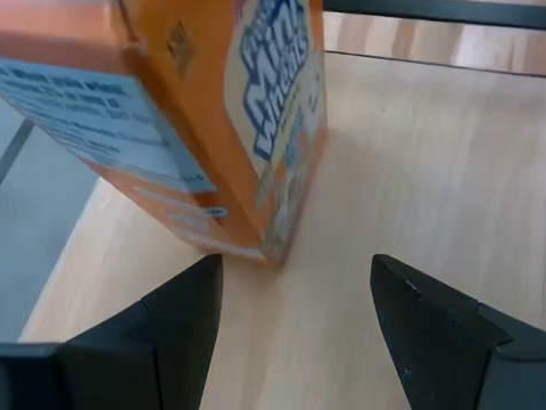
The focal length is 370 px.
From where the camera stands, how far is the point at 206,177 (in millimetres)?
73

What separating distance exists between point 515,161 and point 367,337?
0.312 feet

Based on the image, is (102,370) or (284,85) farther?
(284,85)

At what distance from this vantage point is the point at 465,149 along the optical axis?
0.517 ft

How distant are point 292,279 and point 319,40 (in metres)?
0.09

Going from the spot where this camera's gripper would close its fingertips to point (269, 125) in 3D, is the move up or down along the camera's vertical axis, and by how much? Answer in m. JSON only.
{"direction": "up", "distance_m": 0.039}

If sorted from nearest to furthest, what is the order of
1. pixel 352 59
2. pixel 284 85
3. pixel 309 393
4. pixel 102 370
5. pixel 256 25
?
pixel 102 370
pixel 256 25
pixel 284 85
pixel 309 393
pixel 352 59

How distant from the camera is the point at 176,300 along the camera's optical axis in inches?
2.93

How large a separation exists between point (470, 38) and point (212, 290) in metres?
0.39

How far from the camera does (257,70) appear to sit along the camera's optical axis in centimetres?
7.7

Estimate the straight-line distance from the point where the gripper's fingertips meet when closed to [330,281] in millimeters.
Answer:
39

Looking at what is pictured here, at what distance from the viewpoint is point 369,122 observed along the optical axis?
0.17 m

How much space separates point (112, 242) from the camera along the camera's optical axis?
0.16m

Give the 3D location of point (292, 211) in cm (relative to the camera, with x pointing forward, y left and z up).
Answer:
(14.1, -0.7, -0.2)

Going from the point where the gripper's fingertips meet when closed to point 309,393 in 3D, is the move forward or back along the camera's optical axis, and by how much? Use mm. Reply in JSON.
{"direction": "forward", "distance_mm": 21}

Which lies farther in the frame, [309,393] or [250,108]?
[309,393]

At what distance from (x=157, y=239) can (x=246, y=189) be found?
8.9 centimetres

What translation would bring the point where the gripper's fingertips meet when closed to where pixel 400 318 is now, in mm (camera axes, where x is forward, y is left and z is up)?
(-22, -22, -7)

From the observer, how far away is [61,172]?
1.47 metres

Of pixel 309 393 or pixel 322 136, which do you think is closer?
pixel 309 393

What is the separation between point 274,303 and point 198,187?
0.08 meters

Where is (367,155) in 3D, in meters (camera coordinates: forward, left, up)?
(0.163, -0.042, 0.022)

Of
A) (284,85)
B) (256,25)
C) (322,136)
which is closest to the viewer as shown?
(256,25)

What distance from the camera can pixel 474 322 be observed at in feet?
0.21

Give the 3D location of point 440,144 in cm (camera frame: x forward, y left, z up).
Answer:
(16.0, -7.3, 2.6)

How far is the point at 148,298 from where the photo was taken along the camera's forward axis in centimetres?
7.5
